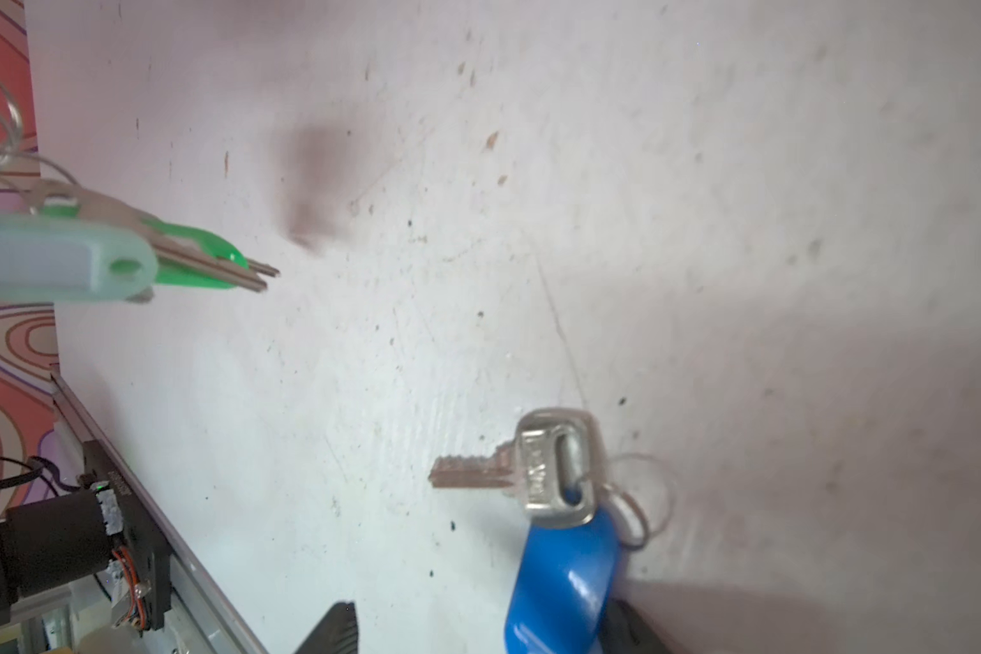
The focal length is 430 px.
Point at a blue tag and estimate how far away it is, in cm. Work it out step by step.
Pixel: (569, 562)
Endpoints: (514, 590), (601, 613)
Span in pixels = √((601 − 514)² + (613 − 590)²) = 90 px
True span ≈ 2.0 cm
Depth = focal length × true span / span in pixels = 430 × 2.0 / 90 = 9.6 cm
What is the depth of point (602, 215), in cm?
8.7
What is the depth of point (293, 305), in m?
0.17
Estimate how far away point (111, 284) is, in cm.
10.3
